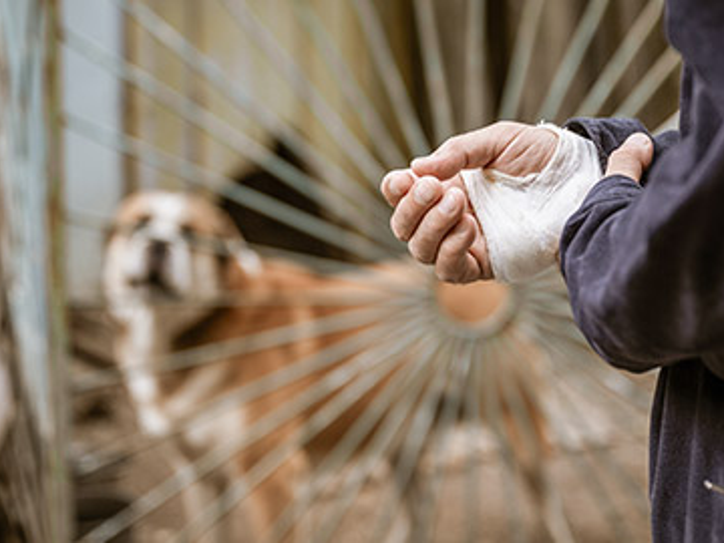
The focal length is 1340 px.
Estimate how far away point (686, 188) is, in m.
0.61
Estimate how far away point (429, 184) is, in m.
0.77
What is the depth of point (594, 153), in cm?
79.7
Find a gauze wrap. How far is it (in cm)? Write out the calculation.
Location: (531, 206)
Edge pixels: (491, 270), (586, 139)
Size in the image = sqrt((586 - 491)^2 + (270 - 139)^2) = 162 px
True size ≈ 9.5 cm
Distance from the camera = focal length * true size / size in the image = 1340 * 9.5 / 162 = 78.6 cm
